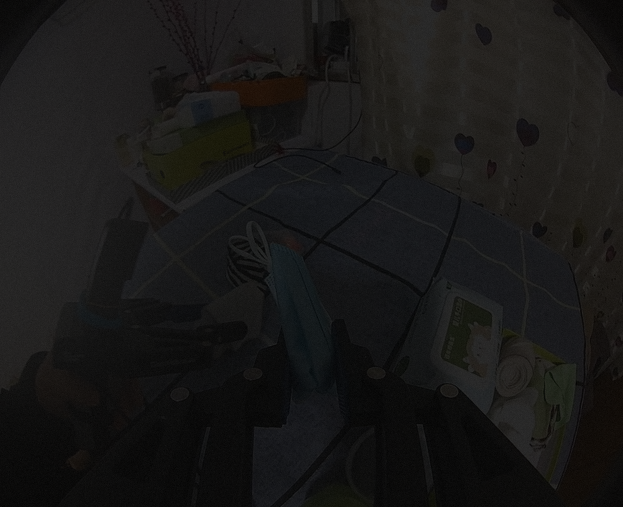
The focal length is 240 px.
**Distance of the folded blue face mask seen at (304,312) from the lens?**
4.3 in

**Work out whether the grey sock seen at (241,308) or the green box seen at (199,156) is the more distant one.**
the green box

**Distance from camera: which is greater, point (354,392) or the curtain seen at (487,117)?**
the curtain seen at (487,117)

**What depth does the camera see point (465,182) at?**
17.3 in

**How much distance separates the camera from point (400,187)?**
17.9 in

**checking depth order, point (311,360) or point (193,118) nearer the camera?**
point (311,360)

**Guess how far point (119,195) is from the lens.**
31.8 in

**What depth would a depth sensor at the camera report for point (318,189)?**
17.7 in

